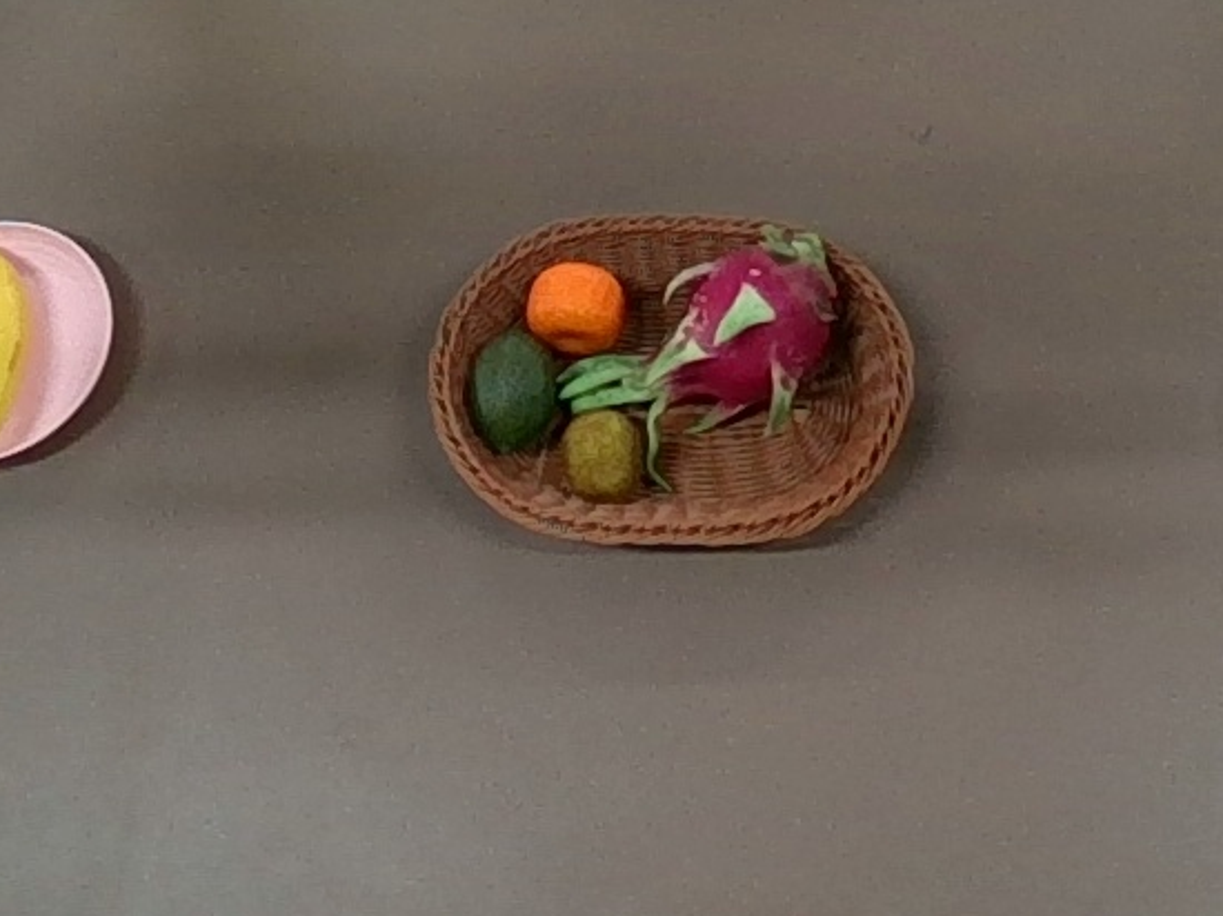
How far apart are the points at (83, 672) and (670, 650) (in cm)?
42.3
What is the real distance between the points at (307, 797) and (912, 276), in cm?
58.5
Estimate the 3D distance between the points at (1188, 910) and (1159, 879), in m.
0.026
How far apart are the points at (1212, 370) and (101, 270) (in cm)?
87.0
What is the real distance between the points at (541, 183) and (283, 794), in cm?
49.8
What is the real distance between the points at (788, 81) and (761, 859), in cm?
60.7
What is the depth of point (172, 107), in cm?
121.6
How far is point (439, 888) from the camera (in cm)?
100.0
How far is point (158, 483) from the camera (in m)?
1.105
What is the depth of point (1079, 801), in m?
1.012
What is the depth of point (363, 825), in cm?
101.6
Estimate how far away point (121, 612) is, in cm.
107.1
